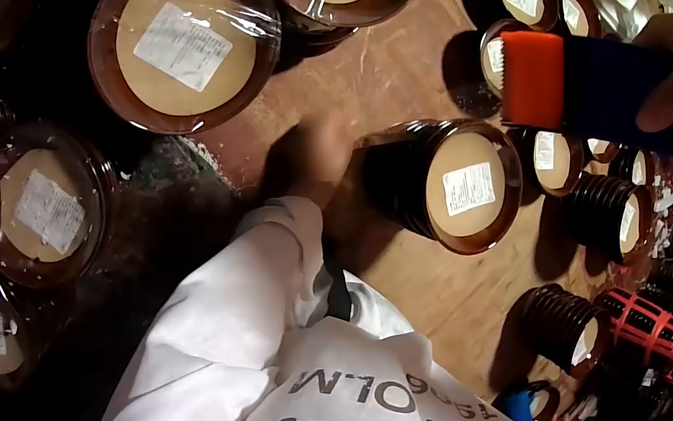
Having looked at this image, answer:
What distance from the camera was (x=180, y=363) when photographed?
0.184 m

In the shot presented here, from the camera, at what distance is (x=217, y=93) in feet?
0.974

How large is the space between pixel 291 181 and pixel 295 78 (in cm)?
15.2

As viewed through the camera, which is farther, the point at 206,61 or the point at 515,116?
the point at 206,61

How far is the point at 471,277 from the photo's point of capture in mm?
686

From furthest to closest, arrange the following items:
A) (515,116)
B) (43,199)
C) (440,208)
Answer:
(440,208)
(43,199)
(515,116)

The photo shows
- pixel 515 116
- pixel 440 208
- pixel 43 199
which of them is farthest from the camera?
pixel 440 208

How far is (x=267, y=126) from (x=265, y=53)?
22.8cm

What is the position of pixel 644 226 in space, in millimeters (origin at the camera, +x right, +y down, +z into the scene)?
(602, 12, 586)

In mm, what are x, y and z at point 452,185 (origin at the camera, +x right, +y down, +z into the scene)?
(134, -31, 435)

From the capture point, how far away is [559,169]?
0.646 m

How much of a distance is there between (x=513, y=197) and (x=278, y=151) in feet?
0.998

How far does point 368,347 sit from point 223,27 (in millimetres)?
277

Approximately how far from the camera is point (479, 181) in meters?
0.445

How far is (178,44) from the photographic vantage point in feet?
0.900

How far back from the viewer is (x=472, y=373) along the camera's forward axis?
2.483ft

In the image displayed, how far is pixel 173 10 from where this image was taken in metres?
0.259

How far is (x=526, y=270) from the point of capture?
0.741m

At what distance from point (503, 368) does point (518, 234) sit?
0.308 metres

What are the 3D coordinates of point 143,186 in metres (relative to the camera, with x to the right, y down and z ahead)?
(-0.244, -0.035, 0.450)

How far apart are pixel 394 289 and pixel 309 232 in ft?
0.994
